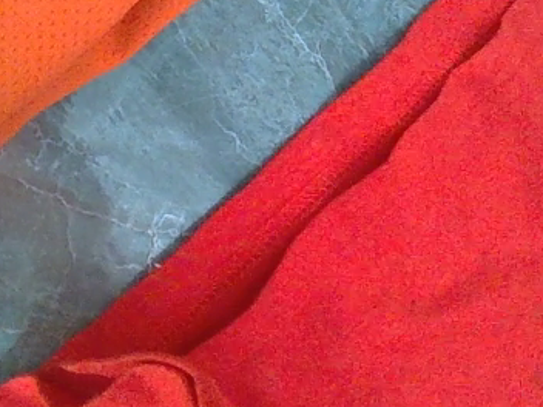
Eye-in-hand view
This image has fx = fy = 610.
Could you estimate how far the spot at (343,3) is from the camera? 7 in
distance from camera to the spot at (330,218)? 7 in
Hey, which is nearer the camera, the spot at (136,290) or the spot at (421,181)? the spot at (136,290)
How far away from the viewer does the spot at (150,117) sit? 6 in
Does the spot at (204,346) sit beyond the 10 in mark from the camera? no
